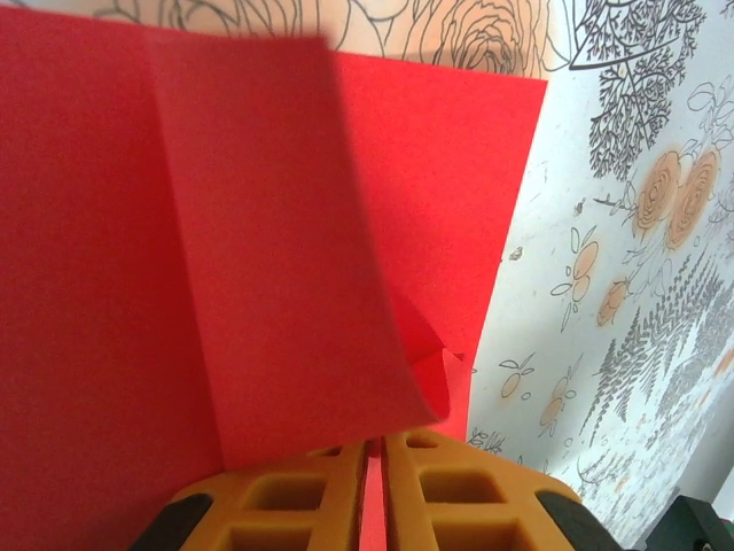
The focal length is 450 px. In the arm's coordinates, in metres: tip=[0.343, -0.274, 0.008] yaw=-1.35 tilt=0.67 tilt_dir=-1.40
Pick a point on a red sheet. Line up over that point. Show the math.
Red sheet: at (229, 229)
Spot straight below the gripper: (367, 440)
Offset right in the image: about -0.023 m
Offset up in the image: about 0.053 m
Image right, in the arm's axes = (cos(yaw), sin(yaw)) = (cos(-1.35), sin(-1.35)) = (0.219, -0.976)
Image up, in the arm's axes = (-sin(yaw), cos(yaw)) = (0.976, 0.219)
Move = offset right * image right + offset up * image up = -0.023 * (0.219, -0.976) + 0.053 * (0.976, 0.219) = (0.047, 0.034) m
New position = tip + move = (0.343, -0.274) + (0.047, 0.034) = (0.390, -0.240) m
Distance to move = sqrt(0.047^2 + 0.034^2) = 0.058 m
Lined up to begin with (within 0.02 m)? 0.058 >= 0.02, so no
